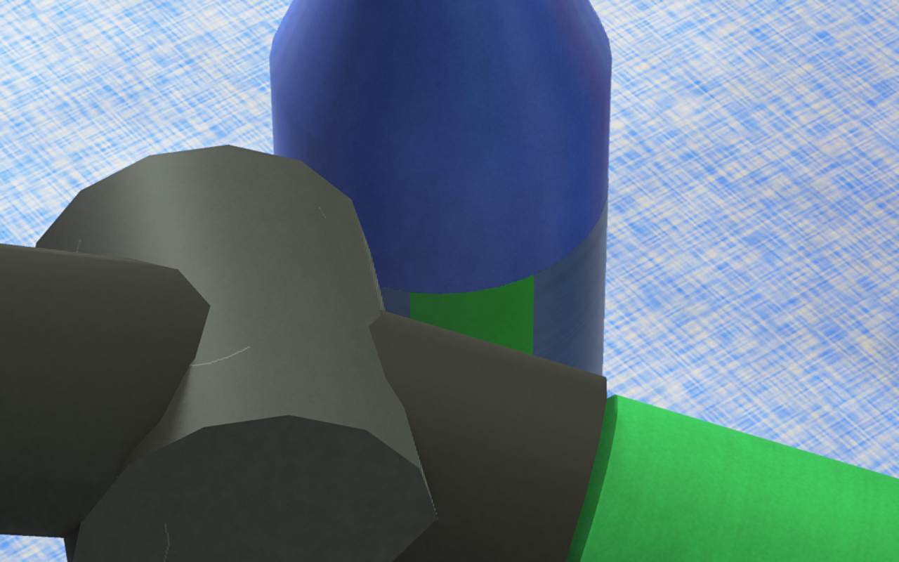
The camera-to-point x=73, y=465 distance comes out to 73.6cm.
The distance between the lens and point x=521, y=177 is 87.1cm.
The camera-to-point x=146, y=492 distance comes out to 74.8cm.
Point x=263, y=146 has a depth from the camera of 115.1cm.
